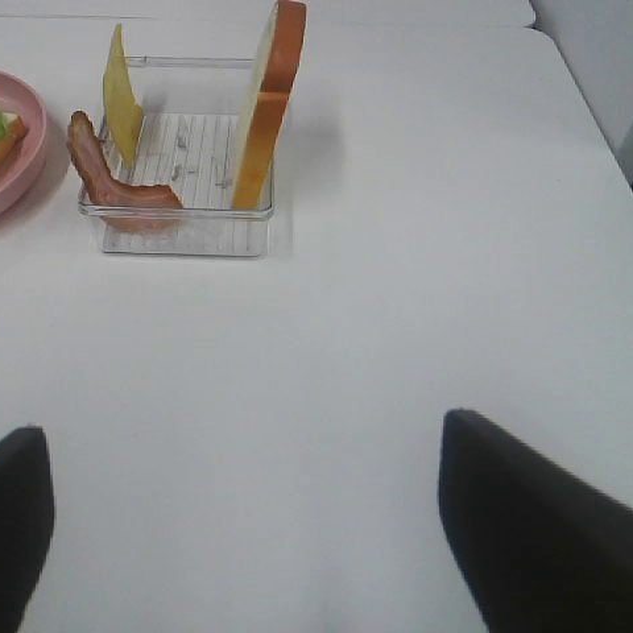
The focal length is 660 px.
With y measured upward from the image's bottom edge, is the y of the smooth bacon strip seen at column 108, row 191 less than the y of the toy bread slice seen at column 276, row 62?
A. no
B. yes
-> B
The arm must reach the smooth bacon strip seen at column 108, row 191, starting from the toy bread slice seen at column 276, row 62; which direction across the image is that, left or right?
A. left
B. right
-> A
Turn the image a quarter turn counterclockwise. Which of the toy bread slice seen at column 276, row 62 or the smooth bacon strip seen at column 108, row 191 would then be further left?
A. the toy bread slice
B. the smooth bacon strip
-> A
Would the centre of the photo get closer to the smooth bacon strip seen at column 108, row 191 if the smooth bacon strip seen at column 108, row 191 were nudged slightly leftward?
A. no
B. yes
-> A
